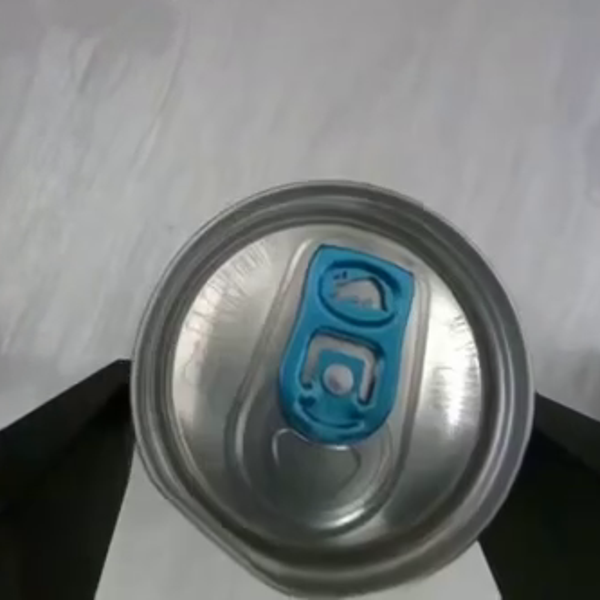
Operator: What's the camera's distance to the can at <332, 395>, in m? Digits only.
Robot: 0.075
Operator: Looking at the picture, what's the actual width of the can at <332, 395>, in m? Digits only.
Robot: 0.051
